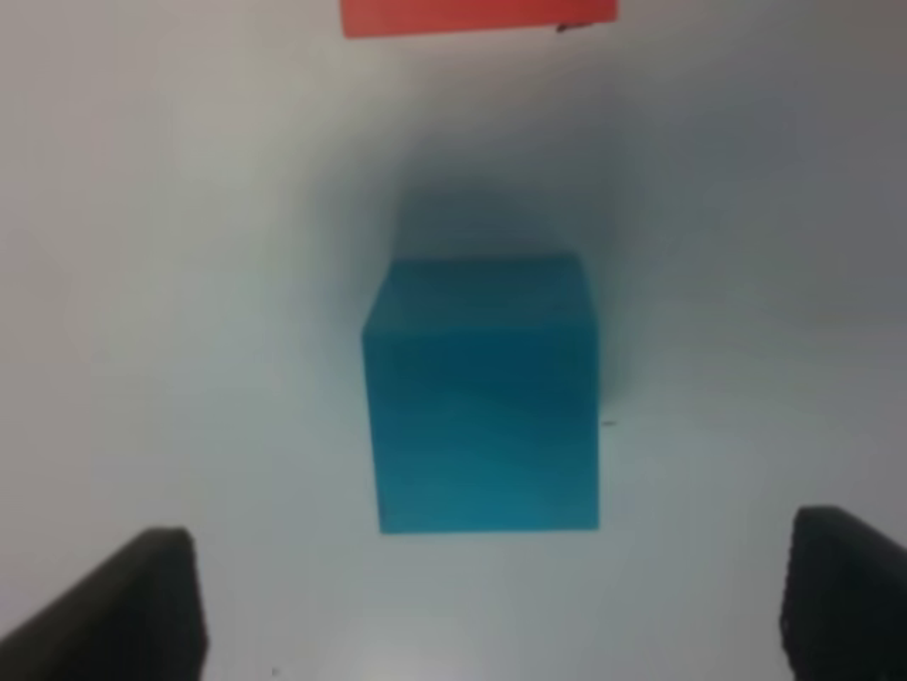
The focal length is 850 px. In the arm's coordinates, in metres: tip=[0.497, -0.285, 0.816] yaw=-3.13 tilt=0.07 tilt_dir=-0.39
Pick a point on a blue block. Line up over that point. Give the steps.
Blue block: at (479, 348)
Spot straight below the gripper: (488, 452)
Offset right in the picture ≈ -0.002 m
Offset up in the picture ≈ 0.020 m
Picture right, in the arm's axes = (cos(yaw), sin(yaw)) = (cos(-3.13), sin(-3.13)) = (-1.000, -0.012)
Picture up, in the arm's axes = (-sin(yaw), cos(yaw)) = (0.012, -1.000)
Move = offset right × picture right + offset up × picture up = -0.002 × (-1.000, -0.012) + 0.020 × (0.012, -1.000) = (0.002, -0.020) m
Goal = tip + move = (0.497, -0.285) + (0.002, -0.020) = (0.499, -0.305) m
Length of the move = √(0.002² + (-0.020)²) = 0.02010 m
Lined up before moving (within 0.02 m)? 0.02010 ≥ 0.02, so no
